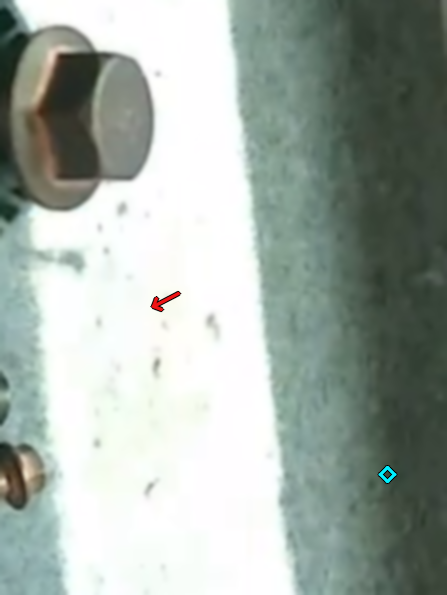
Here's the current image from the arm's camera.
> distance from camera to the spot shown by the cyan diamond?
Approximately 463 millimeters
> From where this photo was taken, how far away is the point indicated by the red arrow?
Approximately 355 millimeters
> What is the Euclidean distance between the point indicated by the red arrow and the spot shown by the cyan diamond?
Approximately 164 millimeters
